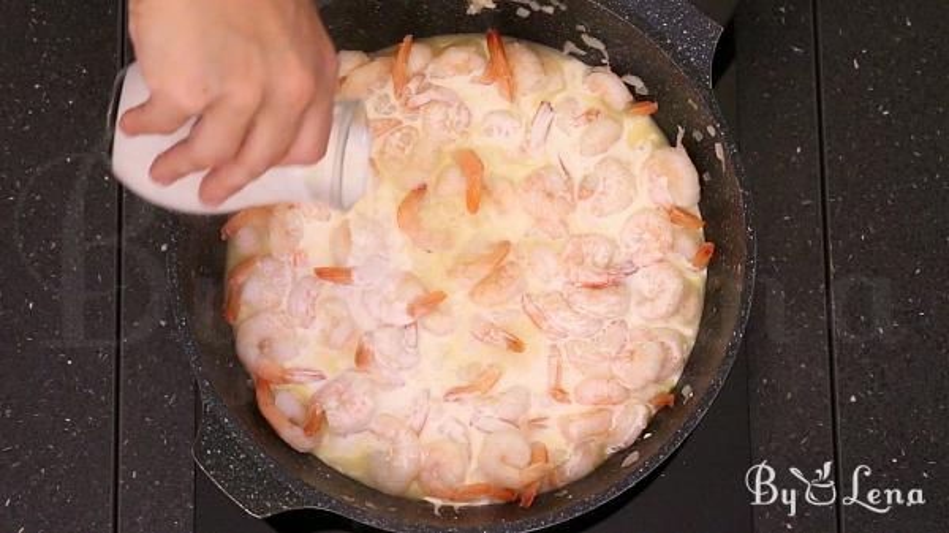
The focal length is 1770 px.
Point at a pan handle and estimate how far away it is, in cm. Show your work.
Location: (241, 467)
Endpoints: (201, 393), (282, 511)
Size in the image = √((282 − 201)² + (511 − 393)²) = 143 px
Real size ≈ 6.6 cm
Distance = focal length × real size ÷ size in the image = 1770 × 6.6 ÷ 143 = 81.7 cm
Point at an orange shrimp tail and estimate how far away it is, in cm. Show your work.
Location: (499, 65)
Endpoints: (491, 29), (508, 100)
Size in the image = √((508 − 491)² + (100 − 29)²) = 73 px
Real size ≈ 3.5 cm
Distance = focal length × real size ÷ size in the image = 1770 × 3.5 ÷ 73 = 84.9 cm
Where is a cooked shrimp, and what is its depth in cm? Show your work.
Location: (559, 317)
Endpoints: (521, 301), (598, 331)
Size in the image = √((598 − 521)² + (331 − 301)²) = 83 px
Real size ≈ 3.9 cm
Distance = focal length × real size ÷ size in the image = 1770 × 3.9 ÷ 83 = 83.2 cm
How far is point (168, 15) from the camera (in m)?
0.68
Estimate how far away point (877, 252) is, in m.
0.90
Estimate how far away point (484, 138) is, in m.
0.84
